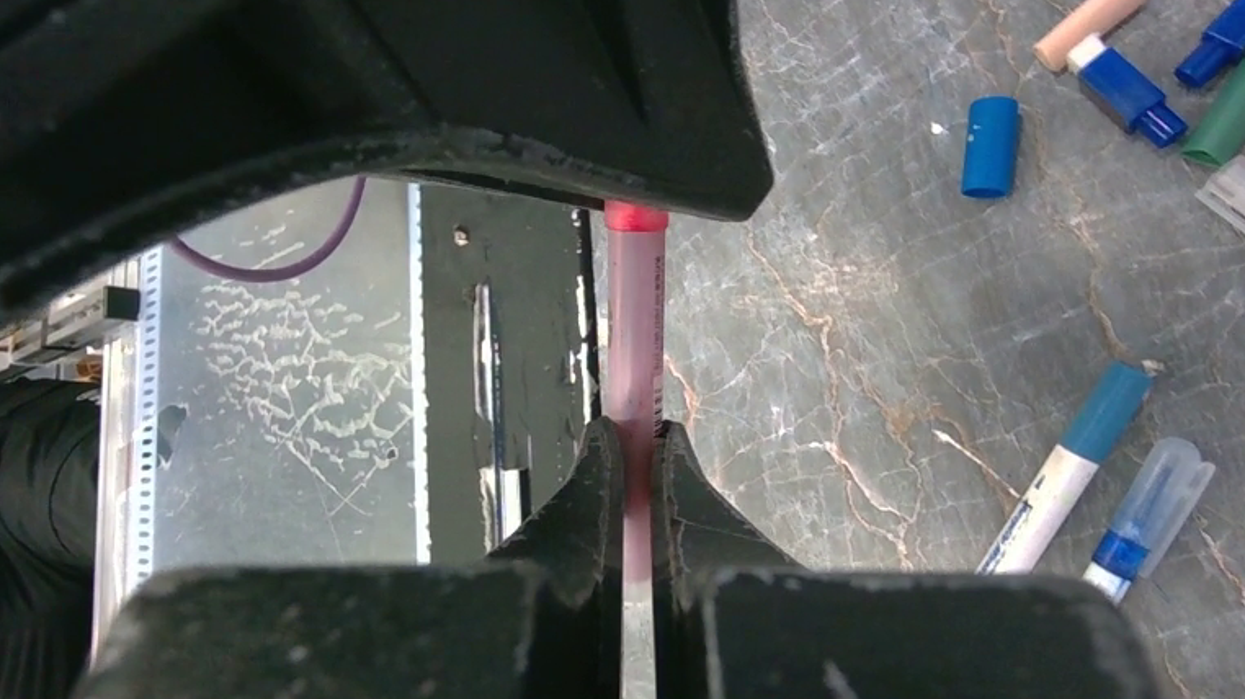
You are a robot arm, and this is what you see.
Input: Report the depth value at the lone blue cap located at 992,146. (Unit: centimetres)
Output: 23.1
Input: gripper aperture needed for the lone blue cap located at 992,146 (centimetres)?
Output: 1.6
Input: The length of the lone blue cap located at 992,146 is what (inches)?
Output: 1.3
